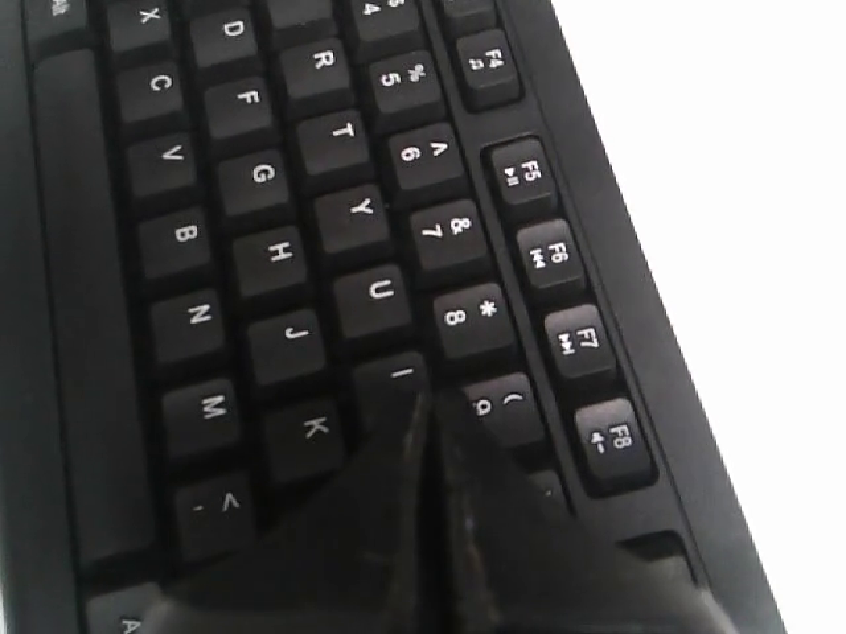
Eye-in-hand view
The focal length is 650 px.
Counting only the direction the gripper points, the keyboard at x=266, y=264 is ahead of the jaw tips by 3.0 cm.
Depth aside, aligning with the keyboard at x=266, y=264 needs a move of 3.4 cm to the left and 3.1 cm up.
